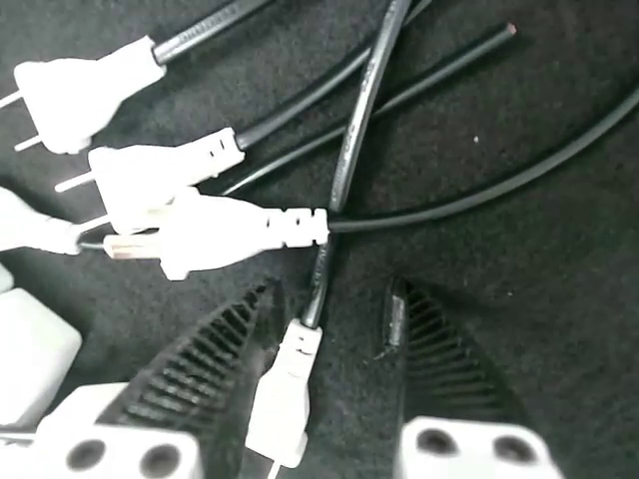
Say the depth of pixel 309,179.

117 mm

What is the direct line distance between pixel 472,313 and pixel 567,414?

35 mm

Checking: how far is pixel 284,37 from my camera right now?

110 mm

If I'm looking through this camera, how far away is pixel 251,344?

106 mm

In this image, is pixel 533,316 over 64 mm away from the camera?

Yes

What's the spatial distance between pixel 309,179 and pixel 251,344?

44 mm

Give an estimate of the distance between pixel 303,156 and pixel 533,316.

70 mm

Looking at this photo, what's the depth of pixel 303,156?

116 mm

